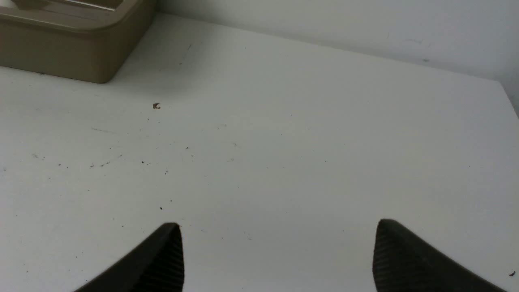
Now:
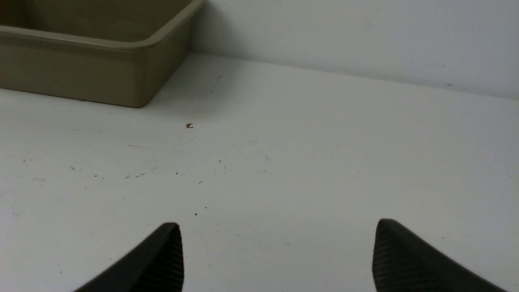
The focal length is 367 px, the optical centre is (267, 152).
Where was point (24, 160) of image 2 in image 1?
out of view
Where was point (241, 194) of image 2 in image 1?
[207, 185]
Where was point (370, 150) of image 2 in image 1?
[338, 135]
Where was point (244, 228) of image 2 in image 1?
[208, 222]
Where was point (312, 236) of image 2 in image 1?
[274, 230]
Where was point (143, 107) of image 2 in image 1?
[107, 82]
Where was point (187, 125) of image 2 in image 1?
[154, 106]
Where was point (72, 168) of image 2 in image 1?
[34, 155]
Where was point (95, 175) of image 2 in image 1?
[58, 164]
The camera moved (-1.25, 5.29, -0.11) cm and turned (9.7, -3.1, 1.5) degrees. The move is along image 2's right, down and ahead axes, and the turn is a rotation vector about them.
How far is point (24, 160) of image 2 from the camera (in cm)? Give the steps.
Match in image 1: out of view, so can't triangulate
Depth by eye ≈ 35.4 cm
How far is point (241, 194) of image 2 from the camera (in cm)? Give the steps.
Match in image 1: (207, 185)
Lens distortion: small
Without the rotation = (207, 185) rotated by (-9.7, 3.1, -1.5) degrees = (227, 250)
Disparity in y = 250 − 194 = 56 px
Pixels from centre = 250 − 152 = 98 px
Depth = (focal length × move down − pixels from centre × move ahead) ÷ disparity = (367 × 5.29 − 98 × (-0.11)) ÷ 56 = (1941.43 − (-10.78)) ÷ 56 = 1952.21 ÷ 56 = 34.9 cm
